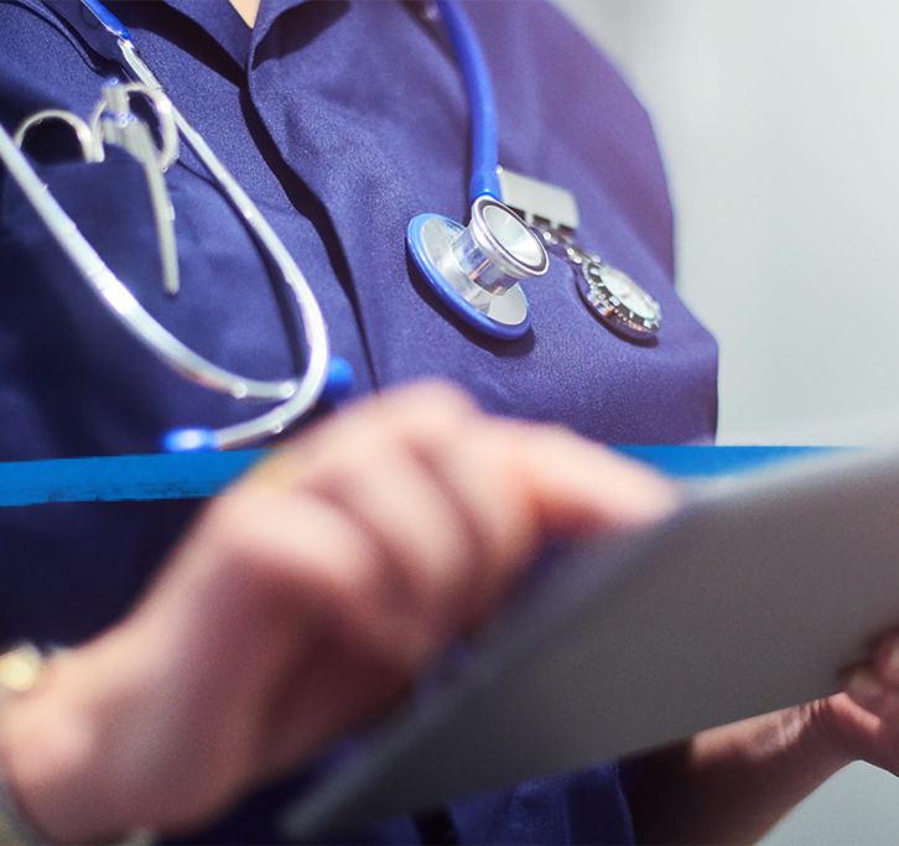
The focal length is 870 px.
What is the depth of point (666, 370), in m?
0.305
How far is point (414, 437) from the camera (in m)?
0.152
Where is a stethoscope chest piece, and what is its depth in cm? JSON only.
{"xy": [479, 265], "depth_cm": 25.0}
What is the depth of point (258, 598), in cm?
14.8
